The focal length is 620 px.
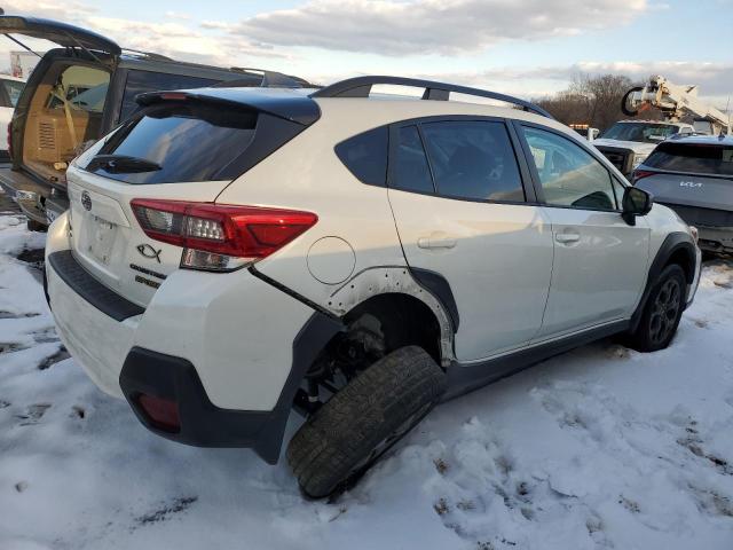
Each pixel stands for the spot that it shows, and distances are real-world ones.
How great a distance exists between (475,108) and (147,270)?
182 cm

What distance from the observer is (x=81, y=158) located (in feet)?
10.2

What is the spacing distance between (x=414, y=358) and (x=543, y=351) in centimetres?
124

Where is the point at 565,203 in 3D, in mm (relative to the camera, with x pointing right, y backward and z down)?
(1113, -3467, -401)

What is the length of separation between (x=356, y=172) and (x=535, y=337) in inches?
59.4

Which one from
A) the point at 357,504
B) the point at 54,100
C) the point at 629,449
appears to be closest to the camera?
the point at 357,504

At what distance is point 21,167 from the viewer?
6.00 m

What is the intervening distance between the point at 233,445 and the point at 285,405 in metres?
0.23

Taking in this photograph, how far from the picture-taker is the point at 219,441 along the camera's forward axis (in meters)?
2.19

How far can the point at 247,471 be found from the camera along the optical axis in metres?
2.73

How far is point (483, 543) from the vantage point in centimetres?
241

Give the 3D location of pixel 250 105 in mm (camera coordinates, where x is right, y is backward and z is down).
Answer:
(-453, -2410, -658)

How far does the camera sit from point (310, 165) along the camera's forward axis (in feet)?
7.75

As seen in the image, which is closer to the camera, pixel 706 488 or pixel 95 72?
pixel 706 488

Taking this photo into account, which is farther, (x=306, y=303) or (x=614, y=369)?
(x=614, y=369)

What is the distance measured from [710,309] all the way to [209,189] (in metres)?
5.03

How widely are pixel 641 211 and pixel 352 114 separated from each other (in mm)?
2148

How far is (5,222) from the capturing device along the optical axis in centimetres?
734

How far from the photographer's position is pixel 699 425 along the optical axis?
3.39 m

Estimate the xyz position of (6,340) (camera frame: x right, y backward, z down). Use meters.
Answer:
(-2.24, -3.84, 0.41)

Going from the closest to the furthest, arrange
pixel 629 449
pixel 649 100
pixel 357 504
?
pixel 357 504 < pixel 629 449 < pixel 649 100

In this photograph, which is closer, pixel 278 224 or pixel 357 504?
pixel 278 224

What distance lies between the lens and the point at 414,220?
258cm
